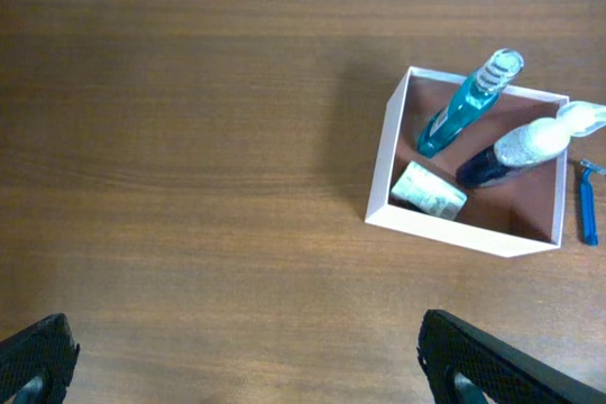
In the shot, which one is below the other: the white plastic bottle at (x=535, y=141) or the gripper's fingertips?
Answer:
The gripper's fingertips
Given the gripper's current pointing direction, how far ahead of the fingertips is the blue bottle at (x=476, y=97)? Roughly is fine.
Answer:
Approx. 13 inches
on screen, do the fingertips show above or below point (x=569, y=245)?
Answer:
Below
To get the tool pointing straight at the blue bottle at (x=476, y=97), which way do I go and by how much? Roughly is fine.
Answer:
10 inches to the right and 0 inches up
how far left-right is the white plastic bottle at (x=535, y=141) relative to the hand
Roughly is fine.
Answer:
12 inches to the right
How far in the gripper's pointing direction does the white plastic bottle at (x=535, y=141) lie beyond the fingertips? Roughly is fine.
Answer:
Approx. 12 inches
